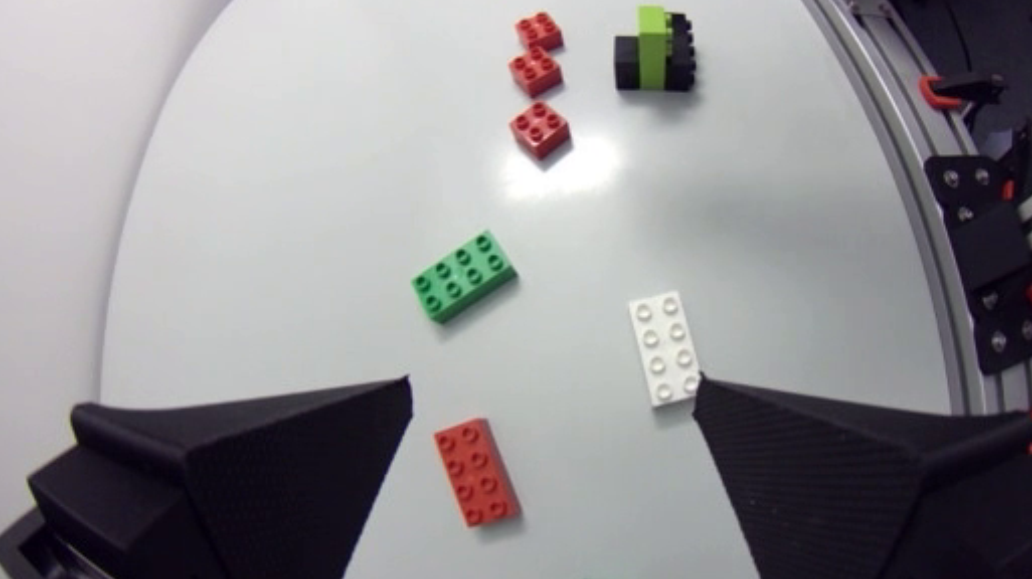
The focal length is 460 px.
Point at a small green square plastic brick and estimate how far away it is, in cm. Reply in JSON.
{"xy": [475, 268], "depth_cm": 28.5}
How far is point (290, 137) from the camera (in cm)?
38.9
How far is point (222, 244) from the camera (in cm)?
36.5
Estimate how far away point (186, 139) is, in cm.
44.0
